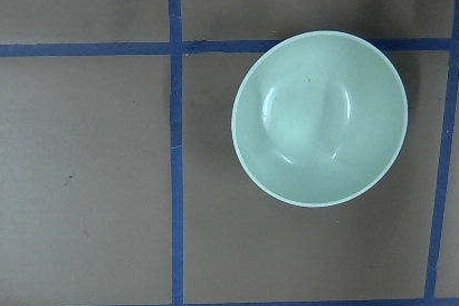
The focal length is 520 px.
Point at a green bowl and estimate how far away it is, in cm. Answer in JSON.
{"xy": [319, 111], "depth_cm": 43.7}
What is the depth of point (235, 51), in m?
0.432
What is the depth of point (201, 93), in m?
0.439
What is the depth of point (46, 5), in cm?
42.0
